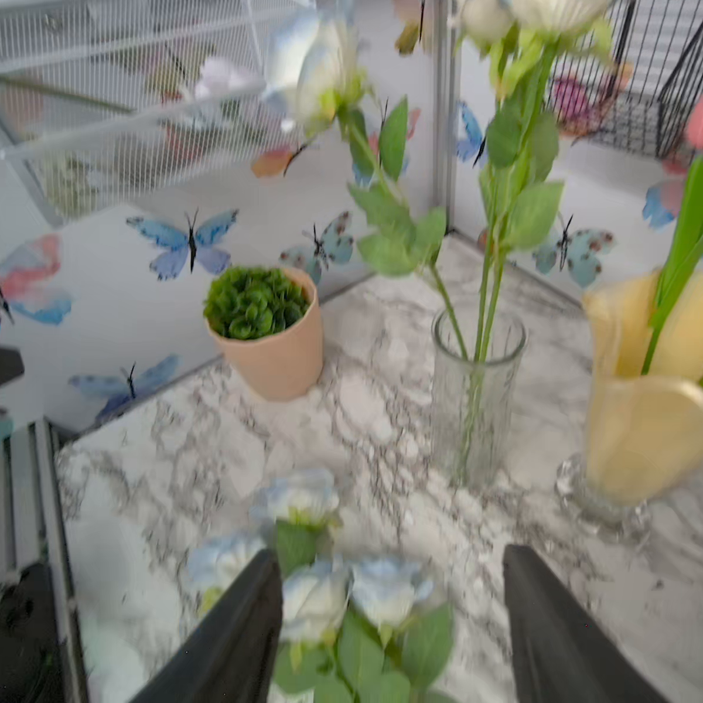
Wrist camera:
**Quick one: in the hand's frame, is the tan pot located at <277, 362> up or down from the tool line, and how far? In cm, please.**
down 12.9

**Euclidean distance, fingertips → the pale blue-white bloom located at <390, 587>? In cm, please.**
26.9

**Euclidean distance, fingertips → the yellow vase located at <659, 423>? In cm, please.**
23.0

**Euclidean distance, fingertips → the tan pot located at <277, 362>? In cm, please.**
38.5

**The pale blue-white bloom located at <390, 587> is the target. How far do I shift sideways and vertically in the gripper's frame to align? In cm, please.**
right 0.4 and down 22.4

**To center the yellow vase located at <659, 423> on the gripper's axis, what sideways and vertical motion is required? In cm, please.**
right 17.1 and down 6.1

